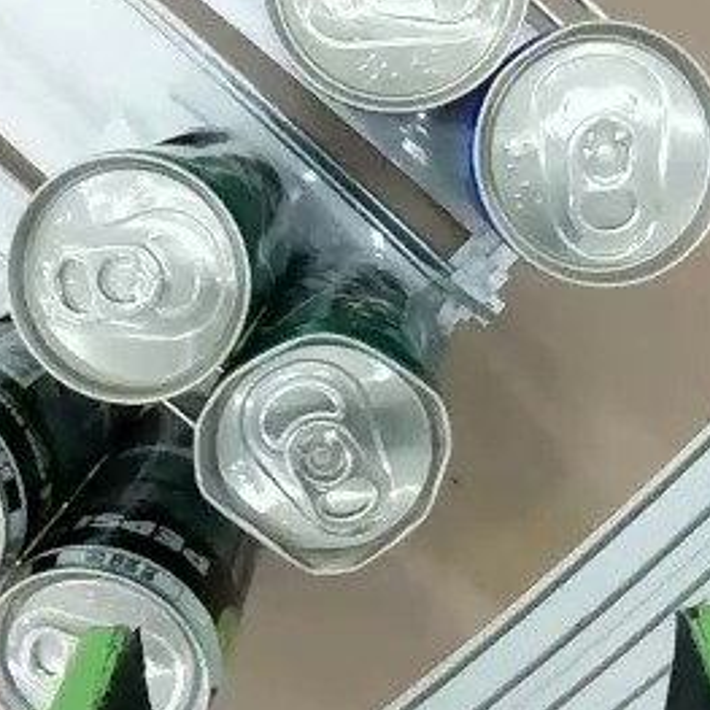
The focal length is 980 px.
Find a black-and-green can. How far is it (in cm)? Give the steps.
Position in the image: (322, 452)
Endpoints: (241, 353), (442, 479)
Apparent span = sqrt((442 - 241)^2 + (479 - 353)^2) = 237 px
True span: about 4.8 cm
Depth = focal length * true span / apparent span = 980 * 4.8 / 237 = 19.8 cm
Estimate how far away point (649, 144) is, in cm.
17.7
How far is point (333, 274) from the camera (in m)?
0.286
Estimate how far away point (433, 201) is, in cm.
31.9
